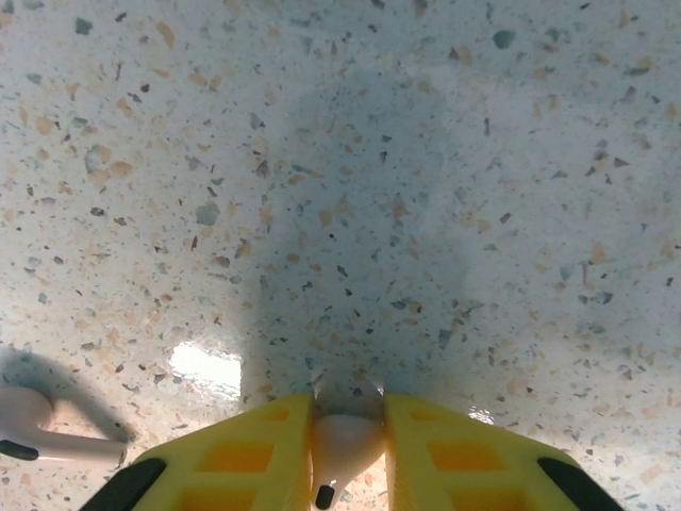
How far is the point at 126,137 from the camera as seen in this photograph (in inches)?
3.11

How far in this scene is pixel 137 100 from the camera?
0.08 m

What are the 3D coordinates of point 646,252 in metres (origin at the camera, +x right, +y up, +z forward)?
(0.060, 0.001, 0.081)

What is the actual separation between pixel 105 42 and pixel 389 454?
9.2 cm

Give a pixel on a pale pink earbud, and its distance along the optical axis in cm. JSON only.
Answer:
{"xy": [345, 445], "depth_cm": 8.5}

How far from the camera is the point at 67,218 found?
8.4 centimetres

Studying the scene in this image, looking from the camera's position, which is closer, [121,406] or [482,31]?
[482,31]

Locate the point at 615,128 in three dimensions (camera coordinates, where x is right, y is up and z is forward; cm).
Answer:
(5.0, 2.4, 7.5)

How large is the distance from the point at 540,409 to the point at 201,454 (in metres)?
0.07

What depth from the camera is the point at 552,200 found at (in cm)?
7.9

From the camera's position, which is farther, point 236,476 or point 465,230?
point 465,230

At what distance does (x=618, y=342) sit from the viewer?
0.09m

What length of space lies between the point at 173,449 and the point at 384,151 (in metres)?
0.06

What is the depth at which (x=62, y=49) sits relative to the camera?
75 millimetres

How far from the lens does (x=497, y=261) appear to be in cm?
8.3

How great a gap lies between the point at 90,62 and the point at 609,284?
0.11 m

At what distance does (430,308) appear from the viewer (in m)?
0.09
